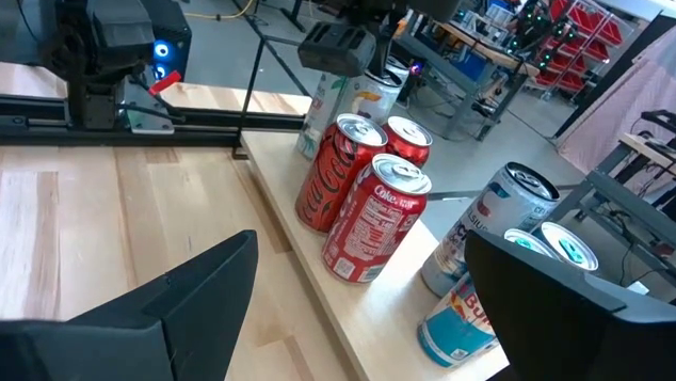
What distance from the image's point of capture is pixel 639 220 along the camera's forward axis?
2.232 meters

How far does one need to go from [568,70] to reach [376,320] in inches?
261.43

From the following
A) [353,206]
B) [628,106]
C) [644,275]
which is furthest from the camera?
[628,106]

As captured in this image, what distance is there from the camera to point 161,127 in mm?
457

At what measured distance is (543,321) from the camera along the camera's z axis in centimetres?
7.4

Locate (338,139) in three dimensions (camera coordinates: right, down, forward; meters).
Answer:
(0.000, -0.048, 0.326)

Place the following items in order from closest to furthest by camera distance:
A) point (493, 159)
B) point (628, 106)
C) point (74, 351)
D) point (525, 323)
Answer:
1. point (74, 351)
2. point (525, 323)
3. point (493, 159)
4. point (628, 106)

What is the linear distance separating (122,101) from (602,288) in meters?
0.494

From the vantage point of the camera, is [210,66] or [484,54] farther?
[484,54]

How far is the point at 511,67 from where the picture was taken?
285.8cm

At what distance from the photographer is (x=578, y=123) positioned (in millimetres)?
3938

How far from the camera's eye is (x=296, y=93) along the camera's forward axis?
2806 mm

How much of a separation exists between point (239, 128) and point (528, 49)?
3.290 meters

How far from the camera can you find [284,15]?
13.655 ft

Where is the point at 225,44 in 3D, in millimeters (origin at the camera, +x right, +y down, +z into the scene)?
(-972, -1262, 2974)

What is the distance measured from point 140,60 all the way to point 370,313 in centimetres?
36.9

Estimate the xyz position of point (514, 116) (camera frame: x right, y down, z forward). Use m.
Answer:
(2.375, -0.989, 4.652)

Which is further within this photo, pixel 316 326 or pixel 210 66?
pixel 210 66

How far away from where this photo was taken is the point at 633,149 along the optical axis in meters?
2.129

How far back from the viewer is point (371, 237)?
11.97 inches

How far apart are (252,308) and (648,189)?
344.3 centimetres

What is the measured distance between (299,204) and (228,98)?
335 millimetres

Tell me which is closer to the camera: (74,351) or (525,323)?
(74,351)
